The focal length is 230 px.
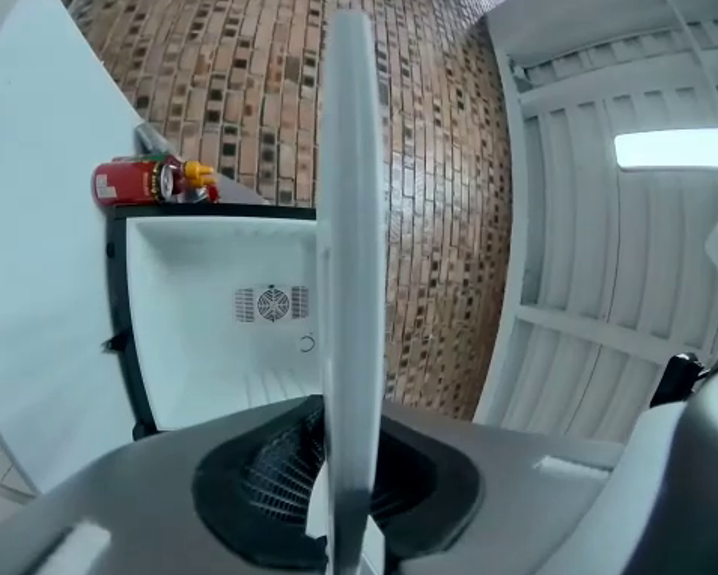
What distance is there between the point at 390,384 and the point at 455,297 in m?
0.526

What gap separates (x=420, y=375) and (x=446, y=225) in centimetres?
73.3

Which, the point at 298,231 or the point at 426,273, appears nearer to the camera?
the point at 298,231

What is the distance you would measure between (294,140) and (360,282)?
768mm

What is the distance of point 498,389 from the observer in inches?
63.43

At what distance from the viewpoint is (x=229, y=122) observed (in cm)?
52.5

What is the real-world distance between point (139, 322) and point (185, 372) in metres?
0.253

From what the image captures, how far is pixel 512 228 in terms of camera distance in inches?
50.53

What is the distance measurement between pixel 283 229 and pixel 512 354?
1.897 metres

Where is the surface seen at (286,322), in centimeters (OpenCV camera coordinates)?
(-18.8, 9.4, 57.0)

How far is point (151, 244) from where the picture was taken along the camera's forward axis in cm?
30.7

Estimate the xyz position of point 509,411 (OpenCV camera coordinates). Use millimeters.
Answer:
(1318, 1060, 1666)

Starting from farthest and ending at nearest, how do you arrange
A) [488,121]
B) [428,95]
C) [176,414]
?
[488,121] > [428,95] > [176,414]

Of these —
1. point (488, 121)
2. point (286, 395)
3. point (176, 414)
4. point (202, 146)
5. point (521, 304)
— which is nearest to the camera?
point (176, 414)

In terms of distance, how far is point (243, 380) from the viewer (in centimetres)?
48.8

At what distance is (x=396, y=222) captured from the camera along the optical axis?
0.862 m

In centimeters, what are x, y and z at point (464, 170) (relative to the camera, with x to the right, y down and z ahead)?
(52.5, -56.4, 100.1)

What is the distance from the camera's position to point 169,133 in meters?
0.445

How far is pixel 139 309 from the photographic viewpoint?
26.3 cm

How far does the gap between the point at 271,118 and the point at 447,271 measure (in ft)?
3.104

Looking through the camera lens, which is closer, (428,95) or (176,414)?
(176,414)

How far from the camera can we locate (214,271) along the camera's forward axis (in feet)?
1.533
